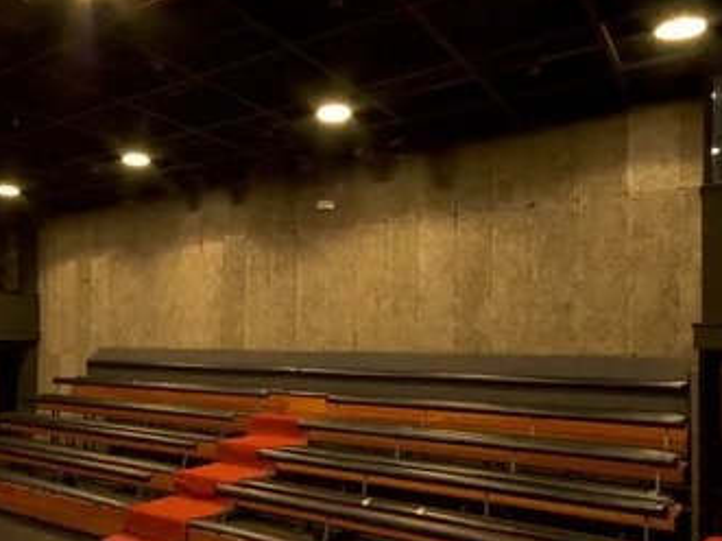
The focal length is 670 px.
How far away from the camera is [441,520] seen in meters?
3.90

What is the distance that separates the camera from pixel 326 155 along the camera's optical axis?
6935 mm

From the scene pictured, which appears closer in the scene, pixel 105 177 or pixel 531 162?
pixel 531 162

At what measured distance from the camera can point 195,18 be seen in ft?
12.9

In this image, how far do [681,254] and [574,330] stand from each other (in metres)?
0.93

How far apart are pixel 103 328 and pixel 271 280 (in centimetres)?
276

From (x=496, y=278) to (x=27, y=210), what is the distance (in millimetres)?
6684

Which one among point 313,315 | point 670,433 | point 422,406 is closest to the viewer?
point 670,433

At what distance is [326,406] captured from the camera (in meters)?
5.67

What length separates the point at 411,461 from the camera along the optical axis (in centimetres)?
456

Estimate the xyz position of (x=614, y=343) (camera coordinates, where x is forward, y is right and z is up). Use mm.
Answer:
(5542, 1940, -588)

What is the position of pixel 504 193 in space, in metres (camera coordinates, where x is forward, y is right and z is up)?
(6.13, 1.21, 0.66)

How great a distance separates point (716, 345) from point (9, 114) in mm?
5318

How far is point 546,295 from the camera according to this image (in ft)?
19.2

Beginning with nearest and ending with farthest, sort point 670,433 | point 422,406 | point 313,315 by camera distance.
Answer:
point 670,433 → point 422,406 → point 313,315

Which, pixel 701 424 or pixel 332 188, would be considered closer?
pixel 701 424

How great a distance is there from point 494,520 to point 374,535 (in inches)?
31.9

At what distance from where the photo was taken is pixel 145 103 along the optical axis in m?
5.26

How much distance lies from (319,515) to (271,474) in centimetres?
77

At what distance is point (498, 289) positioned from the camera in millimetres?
6036

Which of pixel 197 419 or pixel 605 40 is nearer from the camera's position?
pixel 605 40

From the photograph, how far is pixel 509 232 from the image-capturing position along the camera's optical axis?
605cm

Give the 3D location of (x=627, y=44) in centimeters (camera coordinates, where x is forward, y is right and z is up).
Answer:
(458, 162, 139)
